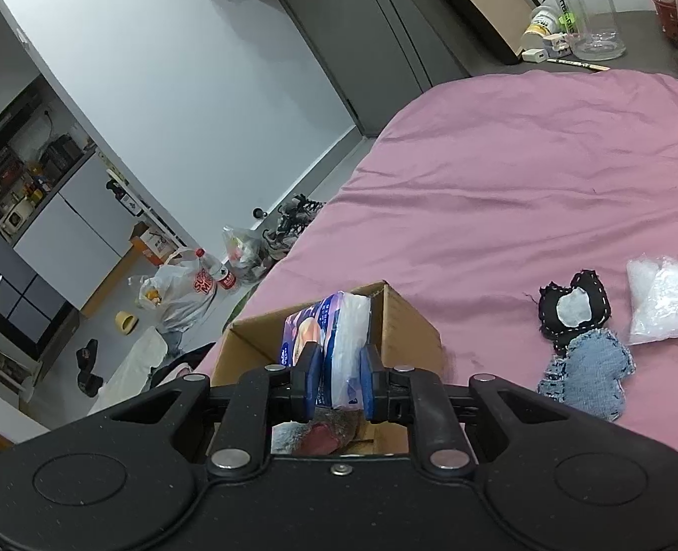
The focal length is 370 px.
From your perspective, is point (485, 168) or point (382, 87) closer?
point (485, 168)

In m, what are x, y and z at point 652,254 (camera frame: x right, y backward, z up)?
(0.252, -0.222, 0.014)

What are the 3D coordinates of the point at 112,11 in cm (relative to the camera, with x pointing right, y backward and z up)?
(-78.7, -86.7, 89.8)

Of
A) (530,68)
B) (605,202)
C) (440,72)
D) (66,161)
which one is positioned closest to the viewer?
(605,202)

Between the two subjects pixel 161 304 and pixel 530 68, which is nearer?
pixel 530 68

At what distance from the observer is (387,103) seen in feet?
4.721

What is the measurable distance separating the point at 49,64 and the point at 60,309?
7.097ft

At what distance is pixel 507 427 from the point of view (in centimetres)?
6.5

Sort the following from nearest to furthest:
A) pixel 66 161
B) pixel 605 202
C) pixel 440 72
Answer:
pixel 605 202 → pixel 440 72 → pixel 66 161

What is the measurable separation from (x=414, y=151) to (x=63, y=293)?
240.5 cm

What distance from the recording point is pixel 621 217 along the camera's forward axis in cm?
26.0

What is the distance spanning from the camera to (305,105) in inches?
58.18

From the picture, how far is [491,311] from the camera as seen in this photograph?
11.30 inches

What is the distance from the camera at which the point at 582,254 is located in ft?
0.866

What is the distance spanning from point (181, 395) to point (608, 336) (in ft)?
0.772

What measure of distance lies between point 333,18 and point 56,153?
6.661ft

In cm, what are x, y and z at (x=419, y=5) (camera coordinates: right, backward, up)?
(15.5, -57.0, 51.7)

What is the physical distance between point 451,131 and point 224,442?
0.514m

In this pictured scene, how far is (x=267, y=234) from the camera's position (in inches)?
51.12

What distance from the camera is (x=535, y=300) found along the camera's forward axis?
0.874ft

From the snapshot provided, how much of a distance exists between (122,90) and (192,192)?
0.468 m

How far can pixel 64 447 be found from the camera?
0.163 ft

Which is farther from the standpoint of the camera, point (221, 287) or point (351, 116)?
point (351, 116)
